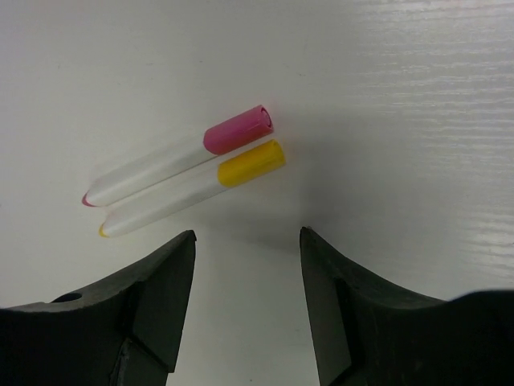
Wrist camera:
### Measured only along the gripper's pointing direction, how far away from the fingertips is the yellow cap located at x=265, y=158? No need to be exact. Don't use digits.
two centimetres

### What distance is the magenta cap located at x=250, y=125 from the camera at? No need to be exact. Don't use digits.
thirteen centimetres

